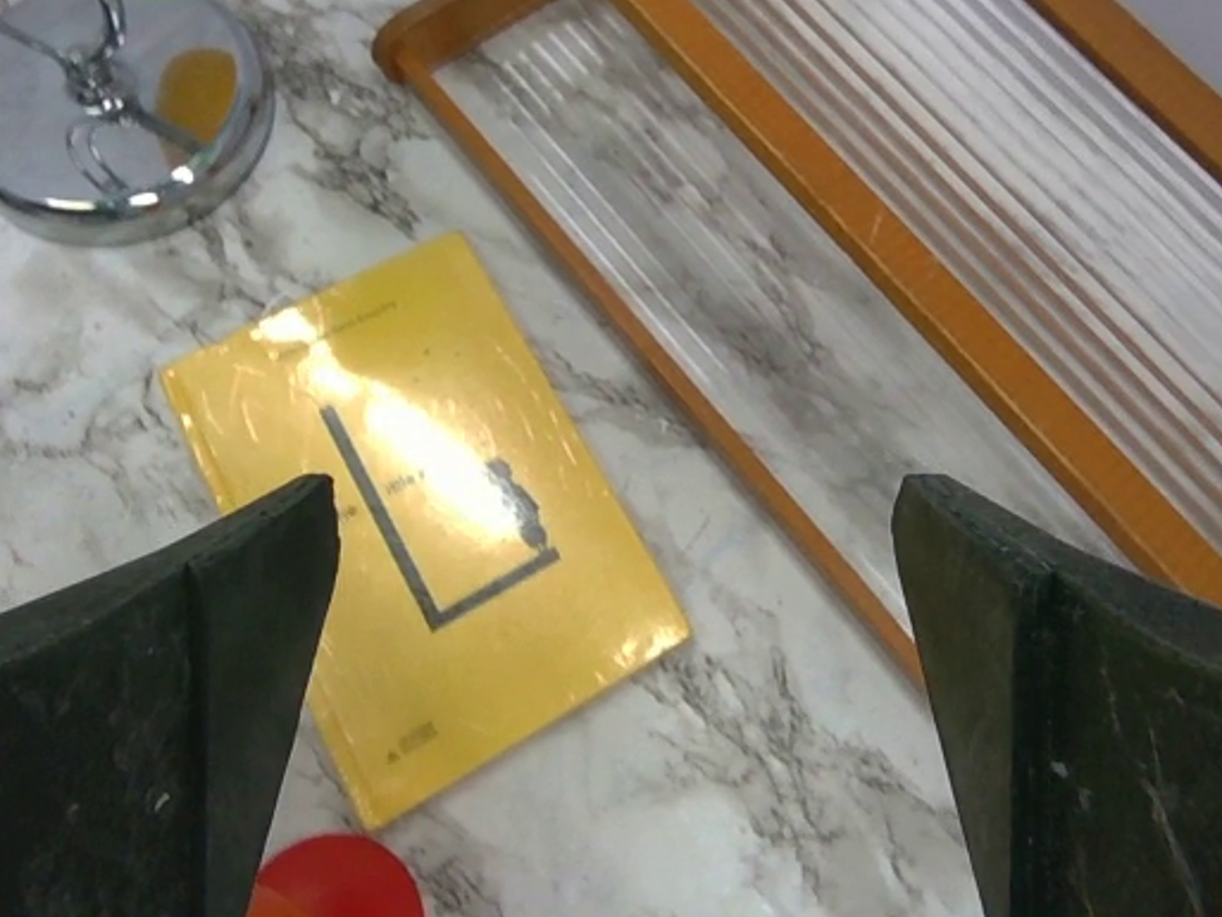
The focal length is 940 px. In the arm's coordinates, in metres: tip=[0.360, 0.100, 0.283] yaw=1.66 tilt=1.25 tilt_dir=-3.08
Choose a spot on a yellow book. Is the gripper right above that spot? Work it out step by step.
Yellow book: at (503, 591)
Where the gripper would land: (584, 640)
Gap right in the picture ≈ -0.033 m
Gap up in the picture ≈ 0.019 m
Picture right, in the arm's axes = (cos(yaw), sin(yaw)) = (cos(1.66), sin(1.66)) = (-0.089, 0.996)
Picture up, in the arm's axes = (-sin(yaw), cos(yaw)) = (-0.996, -0.089)
Move = gap right × picture right + gap up × picture up = -0.033 × (-0.089, 0.996) + 0.019 × (-0.996, -0.089) = (-0.016, -0.035) m
Target = tip + move = (0.360, 0.100) + (-0.016, -0.035) = (0.344, 0.065) m
Distance to move = √((-0.016)² + (-0.035)²) = 0.038 m
Lined up (within 0.02 m)? 0.038 ≥ 0.02, so no
